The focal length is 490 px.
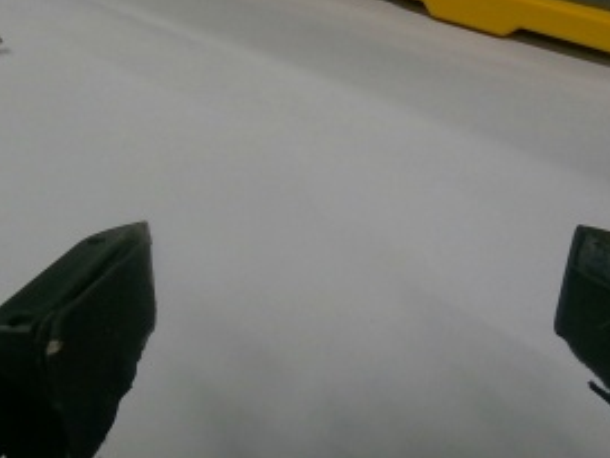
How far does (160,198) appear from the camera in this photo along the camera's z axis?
212 millimetres

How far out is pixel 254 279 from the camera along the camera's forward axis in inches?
7.18

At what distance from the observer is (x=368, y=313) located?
0.173m

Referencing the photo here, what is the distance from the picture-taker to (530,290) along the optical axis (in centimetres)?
18.0

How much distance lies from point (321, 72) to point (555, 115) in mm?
129

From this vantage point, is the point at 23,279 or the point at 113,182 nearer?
the point at 23,279

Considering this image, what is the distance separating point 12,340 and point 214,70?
0.814 feet

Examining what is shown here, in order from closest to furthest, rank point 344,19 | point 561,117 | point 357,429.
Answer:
point 357,429
point 561,117
point 344,19

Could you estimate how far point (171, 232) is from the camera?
19.9 centimetres

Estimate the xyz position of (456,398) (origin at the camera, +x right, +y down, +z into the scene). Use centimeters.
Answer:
(4.7, 5.3, 15.2)

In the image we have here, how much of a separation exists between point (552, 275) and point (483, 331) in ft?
0.133

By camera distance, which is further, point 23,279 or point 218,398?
point 23,279

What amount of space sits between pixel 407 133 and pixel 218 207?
4.04 inches

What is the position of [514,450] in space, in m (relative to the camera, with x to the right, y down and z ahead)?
(0.061, 0.064, 0.141)

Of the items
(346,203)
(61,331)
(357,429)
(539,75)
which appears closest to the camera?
(61,331)

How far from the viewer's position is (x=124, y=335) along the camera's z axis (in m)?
0.080

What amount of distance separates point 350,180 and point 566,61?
0.570 ft

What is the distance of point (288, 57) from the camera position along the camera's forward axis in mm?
295

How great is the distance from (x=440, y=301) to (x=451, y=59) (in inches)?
7.02

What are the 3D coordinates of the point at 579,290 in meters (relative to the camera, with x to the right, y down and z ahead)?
(0.048, 0.011, 0.085)

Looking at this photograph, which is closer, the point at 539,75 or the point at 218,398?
the point at 218,398

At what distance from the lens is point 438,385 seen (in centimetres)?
15.5

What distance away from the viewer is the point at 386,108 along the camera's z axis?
0.258m
